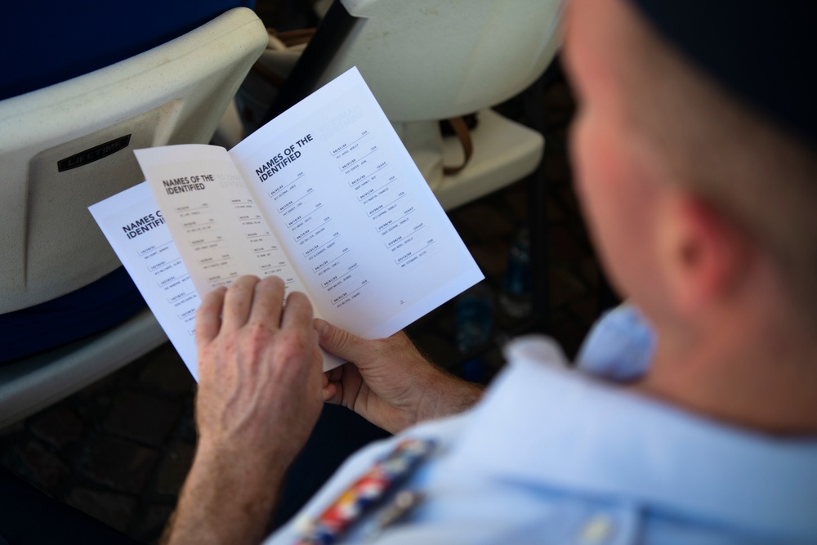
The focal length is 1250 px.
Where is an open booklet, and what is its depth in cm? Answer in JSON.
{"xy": [292, 219], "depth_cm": 117.8}
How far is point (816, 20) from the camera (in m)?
0.722
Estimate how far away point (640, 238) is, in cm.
76.7
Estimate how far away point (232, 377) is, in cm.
105.7
